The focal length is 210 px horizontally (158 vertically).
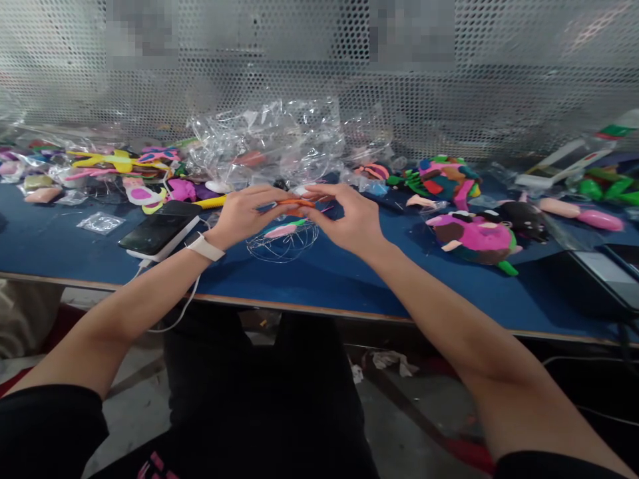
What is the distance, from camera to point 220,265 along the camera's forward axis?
1.089ft

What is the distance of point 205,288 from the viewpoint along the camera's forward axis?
300mm

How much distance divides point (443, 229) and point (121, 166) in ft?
2.30

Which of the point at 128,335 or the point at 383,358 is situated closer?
the point at 128,335

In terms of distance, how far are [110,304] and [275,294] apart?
0.763 feet

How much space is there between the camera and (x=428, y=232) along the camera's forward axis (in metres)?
0.51

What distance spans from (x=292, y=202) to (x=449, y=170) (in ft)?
1.38

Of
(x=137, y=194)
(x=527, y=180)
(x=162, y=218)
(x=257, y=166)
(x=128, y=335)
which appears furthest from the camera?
(x=527, y=180)

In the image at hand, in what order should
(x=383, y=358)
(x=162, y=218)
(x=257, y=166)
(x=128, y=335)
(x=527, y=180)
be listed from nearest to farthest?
(x=128, y=335) → (x=162, y=218) → (x=257, y=166) → (x=527, y=180) → (x=383, y=358)

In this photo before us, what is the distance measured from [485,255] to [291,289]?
355 mm

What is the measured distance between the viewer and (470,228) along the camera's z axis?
0.46 metres

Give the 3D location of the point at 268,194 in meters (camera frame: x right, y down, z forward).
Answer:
(-0.067, -0.078, 0.266)

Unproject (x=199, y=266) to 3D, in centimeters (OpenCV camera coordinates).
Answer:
(-17.5, 5.3, 27.3)

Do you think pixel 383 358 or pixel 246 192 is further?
pixel 383 358

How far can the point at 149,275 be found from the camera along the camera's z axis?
234mm

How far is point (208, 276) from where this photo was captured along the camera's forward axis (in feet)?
1.03

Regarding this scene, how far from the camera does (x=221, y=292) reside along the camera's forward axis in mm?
302

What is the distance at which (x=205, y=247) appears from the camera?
0.857ft

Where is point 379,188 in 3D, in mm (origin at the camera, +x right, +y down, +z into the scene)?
(128, -155, 538)

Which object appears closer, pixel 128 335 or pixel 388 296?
pixel 128 335

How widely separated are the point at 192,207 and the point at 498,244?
0.56 metres

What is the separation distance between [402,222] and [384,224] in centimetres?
4.1

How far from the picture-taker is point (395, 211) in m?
0.52
